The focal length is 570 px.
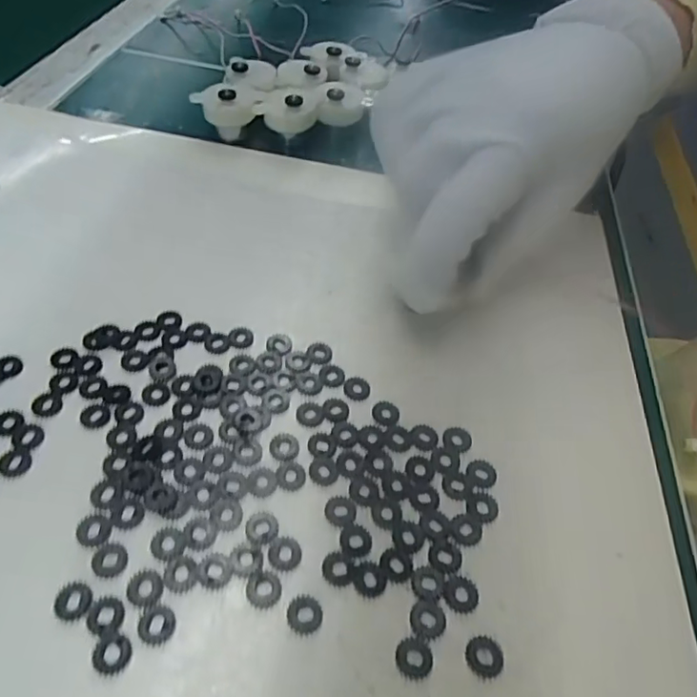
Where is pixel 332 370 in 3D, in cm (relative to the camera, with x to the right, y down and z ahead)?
(-0.7, 0.8, 24.0)

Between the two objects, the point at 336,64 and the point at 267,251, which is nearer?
the point at 267,251

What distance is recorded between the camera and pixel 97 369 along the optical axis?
226 millimetres

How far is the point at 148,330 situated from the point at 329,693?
0.148 m

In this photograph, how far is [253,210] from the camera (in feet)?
0.974

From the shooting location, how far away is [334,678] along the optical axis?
0.175 meters

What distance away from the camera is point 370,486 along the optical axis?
211mm

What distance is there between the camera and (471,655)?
0.593ft

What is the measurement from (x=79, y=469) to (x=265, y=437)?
65 millimetres

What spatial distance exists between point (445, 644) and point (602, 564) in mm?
62

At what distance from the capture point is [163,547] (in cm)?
18.8

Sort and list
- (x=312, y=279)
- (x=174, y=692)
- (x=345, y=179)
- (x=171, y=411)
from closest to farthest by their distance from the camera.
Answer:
(x=174, y=692) < (x=171, y=411) < (x=312, y=279) < (x=345, y=179)

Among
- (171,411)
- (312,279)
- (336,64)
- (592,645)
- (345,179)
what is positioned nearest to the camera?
(592,645)

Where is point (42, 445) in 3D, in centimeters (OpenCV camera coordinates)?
(-10.9, 3.4, 20.3)

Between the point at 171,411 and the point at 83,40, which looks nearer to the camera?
the point at 171,411

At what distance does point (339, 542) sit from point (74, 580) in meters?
0.083

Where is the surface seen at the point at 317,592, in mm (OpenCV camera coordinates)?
(-10, 75, 187)

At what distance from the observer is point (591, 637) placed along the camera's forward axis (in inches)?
7.48

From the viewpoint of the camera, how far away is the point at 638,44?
0.233 metres

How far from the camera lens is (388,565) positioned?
195mm

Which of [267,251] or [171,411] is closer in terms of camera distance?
[171,411]

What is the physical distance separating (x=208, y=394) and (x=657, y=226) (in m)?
0.357
